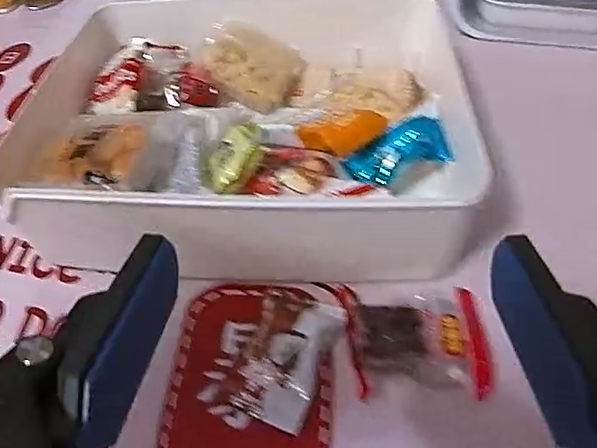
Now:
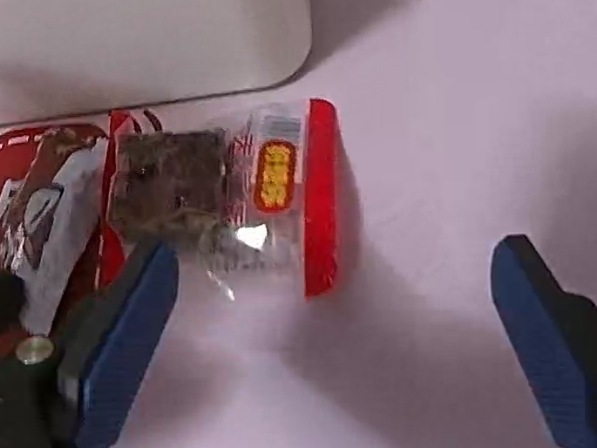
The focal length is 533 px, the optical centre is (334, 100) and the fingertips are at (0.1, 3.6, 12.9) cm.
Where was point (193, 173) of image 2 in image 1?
[403, 332]
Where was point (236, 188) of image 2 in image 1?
[429, 341]
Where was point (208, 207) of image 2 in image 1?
[415, 352]
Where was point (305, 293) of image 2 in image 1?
[474, 400]
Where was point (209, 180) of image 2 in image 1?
[412, 336]
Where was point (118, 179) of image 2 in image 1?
[359, 335]
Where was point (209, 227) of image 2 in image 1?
[415, 363]
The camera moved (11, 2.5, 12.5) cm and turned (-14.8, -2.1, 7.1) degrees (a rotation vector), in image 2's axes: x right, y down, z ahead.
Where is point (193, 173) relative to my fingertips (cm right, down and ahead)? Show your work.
Same point in image 1: (403, 332)
Lens distortion: large, but it has little effect on this depth
Corrected for the turn = (403, 332) rotated by (14.8, 2.1, -7.1) degrees = (436, 172)
Parallax in x = 436 - 193 = 243 px
Pixels from centre = 436 - 334 = 102 px
Depth = (focal length * move right - pixels from centre * move ahead) / parallax = (533 * 11 - 102 * 12.5) / 243 = (5863 - 1275) / 243 = 4588 / 243 = 18.9 cm
Right of the camera = (x - centre x) * depth / focal length = (193 - 334) * 18.9 / 533 = -5.0 cm
Down from the camera = (y - centre y) * depth / focal length = (173 - 100) * 18.9 / 533 = 2.6 cm
From the fingertips = (right, down, depth) - fingertips = (-5.0, 2.6, 18.9) - (0.1, 3.6, 12.9) = (-5.1, -1.0, 6.0) cm
Between the fingers? no
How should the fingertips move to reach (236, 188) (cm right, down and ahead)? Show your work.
Same point in image 1: (429, 341)
Lens distortion: too large to triangulate
Depth: about 17.4 cm
Right of the camera = (x - centre x) * depth / focal length = (236 - 334) * 17.4 / 533 = -3.2 cm
Down from the camera = (y - centre y) * depth / focal length = (188 - 100) * 17.4 / 533 = 2.9 cm
From the fingertips = (right, down, depth) - fingertips = (-3.2, 2.9, 17.4) - (0.1, 3.6, 12.9) = (-3.3, -0.7, 4.5) cm
Between the fingers? no
